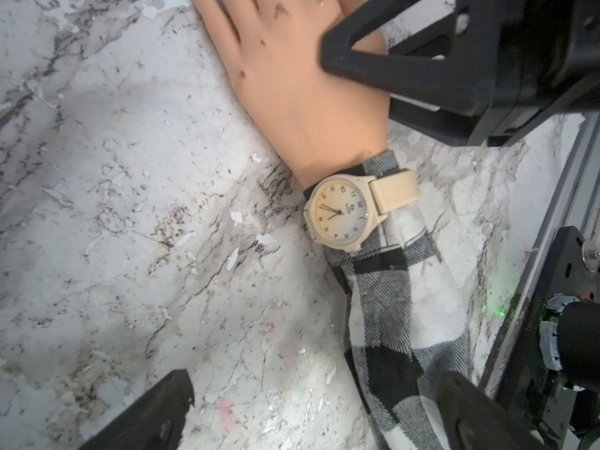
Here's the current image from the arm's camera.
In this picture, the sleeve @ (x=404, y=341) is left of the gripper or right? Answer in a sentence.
That's right.
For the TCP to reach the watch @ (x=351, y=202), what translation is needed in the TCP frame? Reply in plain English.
About 1.9 centimetres to the right, 4.4 centimetres up and 5.6 centimetres forward.
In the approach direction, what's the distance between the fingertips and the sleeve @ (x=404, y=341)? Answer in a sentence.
The sleeve @ (x=404, y=341) is 2.9 centimetres ahead.
